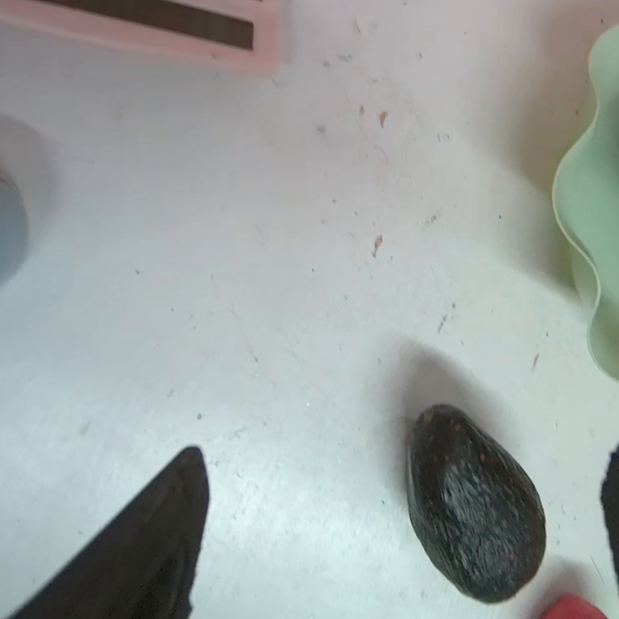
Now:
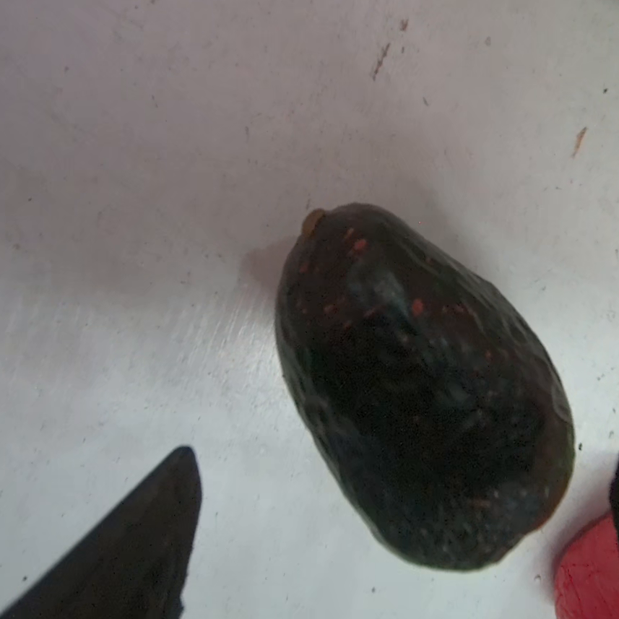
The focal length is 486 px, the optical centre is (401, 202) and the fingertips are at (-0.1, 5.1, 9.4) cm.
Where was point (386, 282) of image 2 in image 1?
[464, 446]
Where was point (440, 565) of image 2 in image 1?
[478, 597]
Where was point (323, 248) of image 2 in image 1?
[439, 428]
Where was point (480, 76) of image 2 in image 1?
[488, 328]
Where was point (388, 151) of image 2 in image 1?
[444, 369]
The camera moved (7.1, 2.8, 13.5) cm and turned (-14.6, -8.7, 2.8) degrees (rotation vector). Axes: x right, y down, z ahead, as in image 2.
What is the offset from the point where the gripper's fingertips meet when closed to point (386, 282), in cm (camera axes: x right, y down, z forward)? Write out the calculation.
Same point in image 1: (464, 446)
Lens distortion: small
Corrected for the turn = (464, 446) rotated by (14.6, 8.7, -2.8) degrees = (541, 306)
Shift in x = 541 - 386 = 155 px
Pixels from centre = 541 - 401 = 140 px
Depth = (focal length * move right - pixels from centre * move ahead) / shift = (486 * 7.1 - 140 * 13.5) / 155 = (3450.6 - 1890) / 155 = 1560.6 / 155 = 10.1 cm
Right of the camera: about -0.3 cm
Down from the camera: about 1.5 cm
From the fingertips = (right, down, depth) - fingertips = (-0.3, 1.5, 10.1) - (-0.1, 5.1, 9.4) = (-0.2, -3.6, 0.7) cm
Would closing now pinch that exact spot? no
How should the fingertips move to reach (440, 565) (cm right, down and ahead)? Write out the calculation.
Same point in image 1: (478, 597)
Lens distortion: small, but non-square pixels can throw off triangulation
Depth by eye: about 11.1 cm
Right of the camera: about 0.9 cm
Down from the camera: about 7.8 cm
From the fingertips = (right, down, depth) - fingertips = (0.9, 7.8, 11.1) - (-0.1, 5.1, 9.4) = (1.0, 2.7, 1.7) cm
Would closing now pinch that exact spot? no
